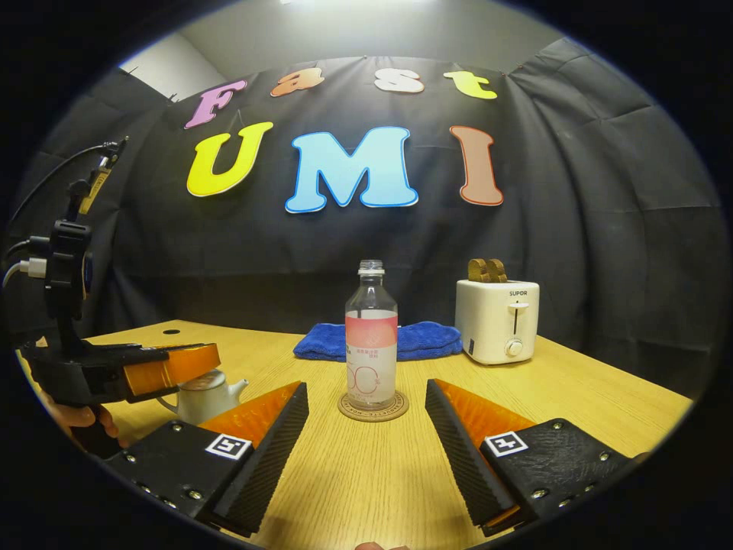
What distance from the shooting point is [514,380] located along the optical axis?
282mm

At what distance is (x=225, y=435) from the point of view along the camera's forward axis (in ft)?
0.21

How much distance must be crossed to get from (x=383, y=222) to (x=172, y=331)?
70.9 cm

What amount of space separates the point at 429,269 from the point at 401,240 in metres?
0.11

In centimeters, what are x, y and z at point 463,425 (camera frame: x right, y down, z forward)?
(4.4, 7.6, 8.4)

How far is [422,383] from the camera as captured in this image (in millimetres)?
321

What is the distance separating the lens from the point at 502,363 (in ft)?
1.15

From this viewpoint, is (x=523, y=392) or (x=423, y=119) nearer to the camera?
(x=523, y=392)

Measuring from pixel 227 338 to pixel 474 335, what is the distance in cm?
58.1

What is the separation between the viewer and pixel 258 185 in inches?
25.22

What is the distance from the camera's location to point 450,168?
1.980 ft

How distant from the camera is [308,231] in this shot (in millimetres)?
629

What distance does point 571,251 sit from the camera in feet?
1.75

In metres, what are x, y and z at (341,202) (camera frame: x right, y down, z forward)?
(-0.065, -0.217, 0.621)

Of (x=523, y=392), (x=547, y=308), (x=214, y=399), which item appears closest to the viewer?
(x=214, y=399)

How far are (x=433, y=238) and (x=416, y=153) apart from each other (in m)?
0.29

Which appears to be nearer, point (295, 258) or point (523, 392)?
point (523, 392)

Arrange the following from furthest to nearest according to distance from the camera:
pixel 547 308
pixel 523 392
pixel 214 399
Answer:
1. pixel 547 308
2. pixel 523 392
3. pixel 214 399

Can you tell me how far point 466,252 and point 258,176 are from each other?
652mm

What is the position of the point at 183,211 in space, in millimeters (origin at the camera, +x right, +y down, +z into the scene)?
(-623, -254, 636)

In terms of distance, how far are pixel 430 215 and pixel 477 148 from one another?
0.32m

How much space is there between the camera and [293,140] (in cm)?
63.8

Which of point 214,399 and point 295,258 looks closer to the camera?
point 214,399
